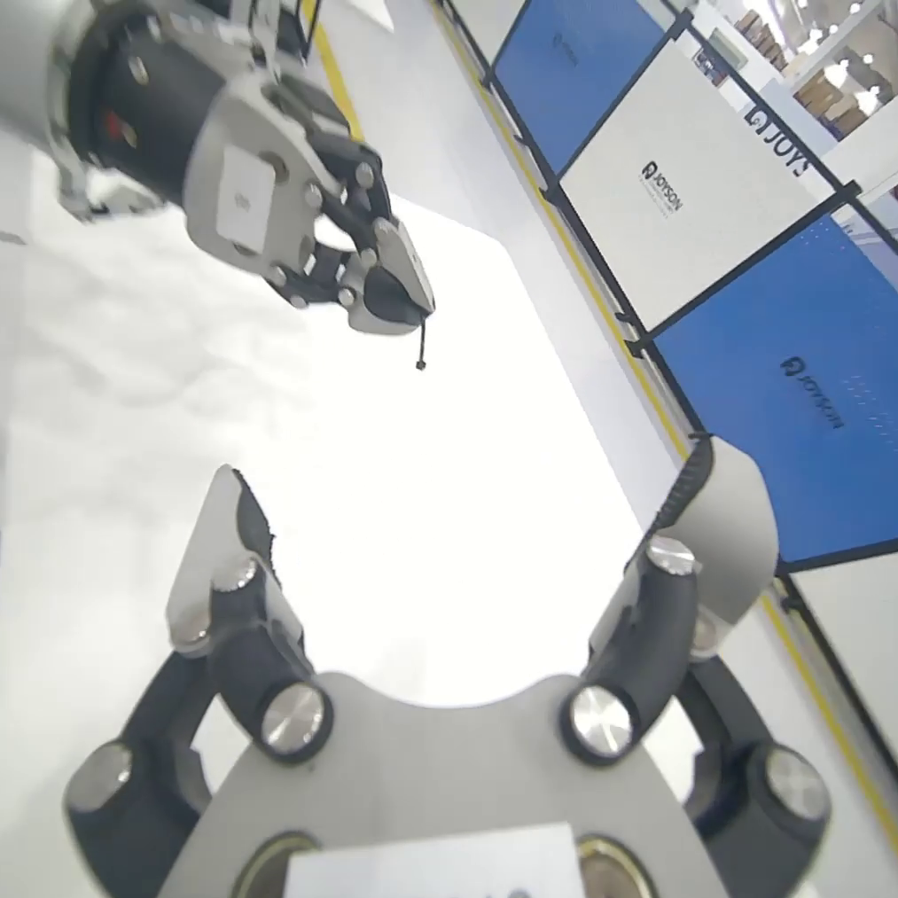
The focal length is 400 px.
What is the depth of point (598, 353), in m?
2.218
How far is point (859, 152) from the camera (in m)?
2.387
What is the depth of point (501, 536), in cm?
39.3
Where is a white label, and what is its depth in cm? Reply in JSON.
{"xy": [514, 882], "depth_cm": 4.4}
